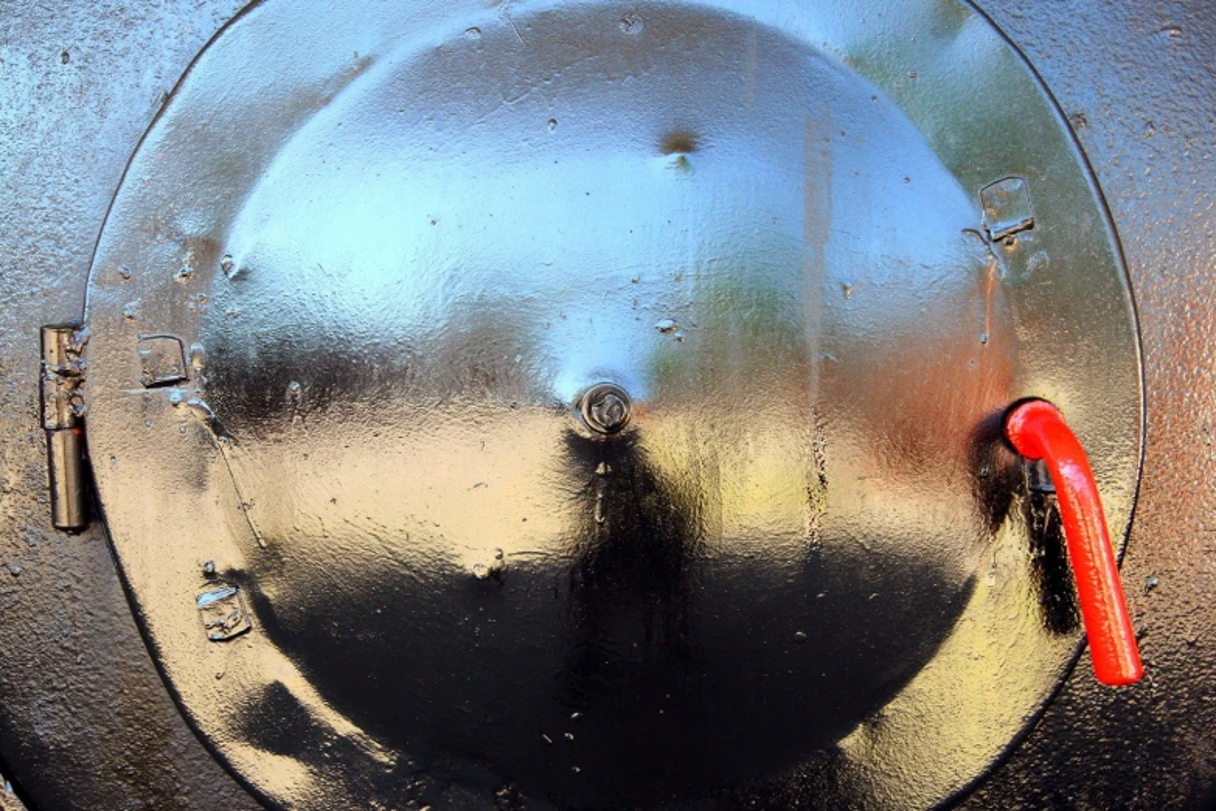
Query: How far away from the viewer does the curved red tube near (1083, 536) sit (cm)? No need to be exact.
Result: 46
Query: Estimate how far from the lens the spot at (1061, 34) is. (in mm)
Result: 531
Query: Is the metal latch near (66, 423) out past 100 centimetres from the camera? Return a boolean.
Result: False
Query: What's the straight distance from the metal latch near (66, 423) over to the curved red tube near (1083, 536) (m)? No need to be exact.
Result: 0.47
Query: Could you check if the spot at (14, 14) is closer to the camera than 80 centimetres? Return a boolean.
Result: True
